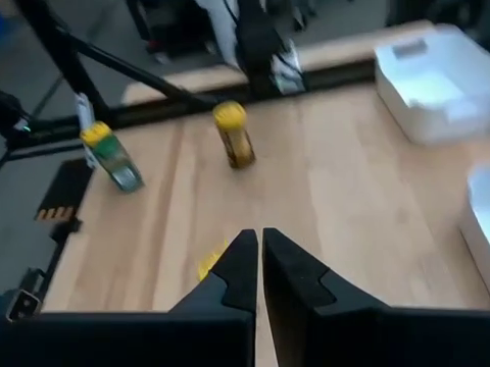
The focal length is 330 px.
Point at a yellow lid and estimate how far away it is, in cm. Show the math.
Pixel: (230, 115)
Edges: (213, 115), (245, 115)
Span in pixels = 245 - 213 = 32 px
Real span ~ 5.0 cm
Depth = focal length * real span / span in pixels = 330 * 5.0 / 32 = 51.6 cm
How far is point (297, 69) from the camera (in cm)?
68.8
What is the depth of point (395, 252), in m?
0.419
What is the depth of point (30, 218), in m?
1.888
